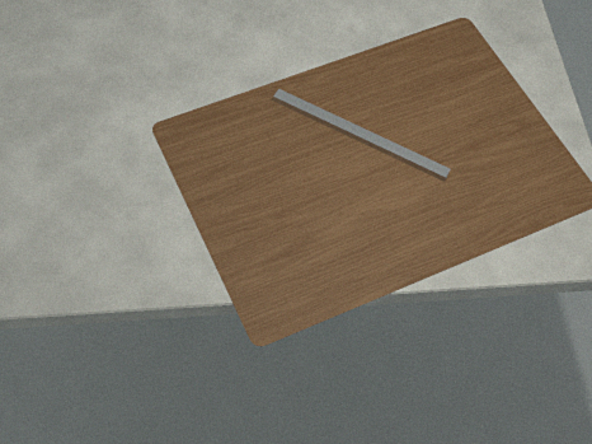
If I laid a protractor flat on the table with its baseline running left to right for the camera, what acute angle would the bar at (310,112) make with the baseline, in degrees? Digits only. 28
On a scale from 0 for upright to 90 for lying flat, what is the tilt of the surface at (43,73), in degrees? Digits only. 90
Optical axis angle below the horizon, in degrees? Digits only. 61
